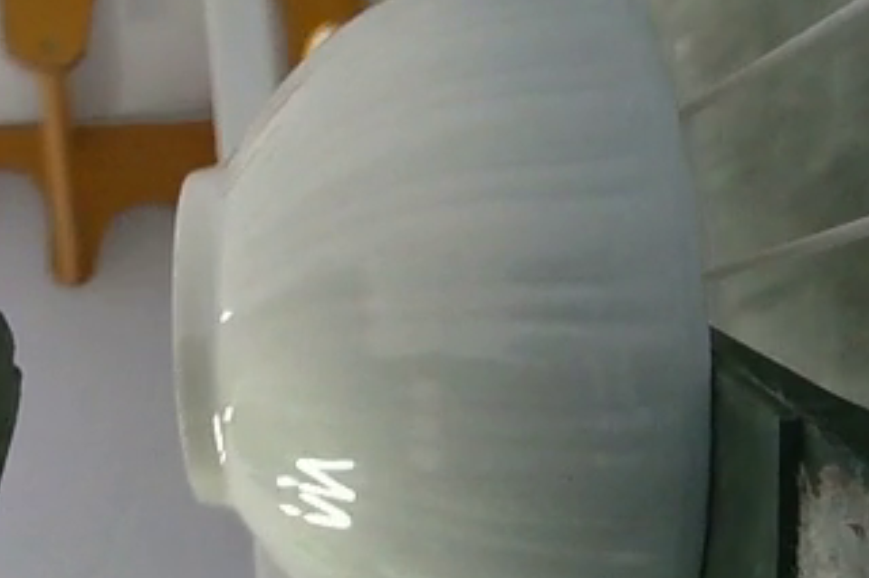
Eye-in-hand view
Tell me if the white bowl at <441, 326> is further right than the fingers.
yes
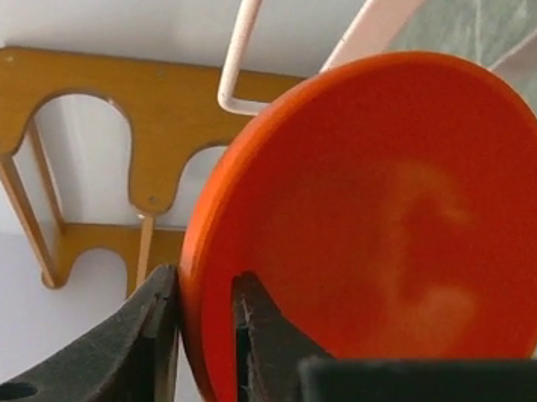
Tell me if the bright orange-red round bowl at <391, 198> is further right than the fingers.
yes
